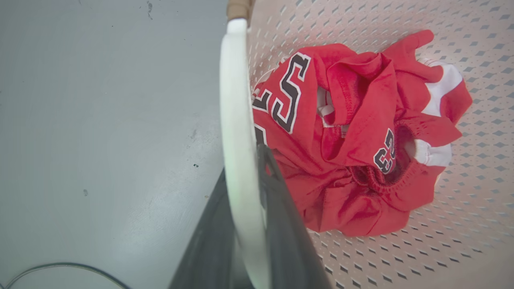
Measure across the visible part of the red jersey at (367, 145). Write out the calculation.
Actual size ≈ 18.8 cm
Edge pixels: (354, 52), (380, 234)
Apparent size = √((380 - 354)² + (234 - 52)²) = 184 px
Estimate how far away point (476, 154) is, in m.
0.221
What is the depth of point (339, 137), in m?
0.185
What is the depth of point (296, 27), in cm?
17.3
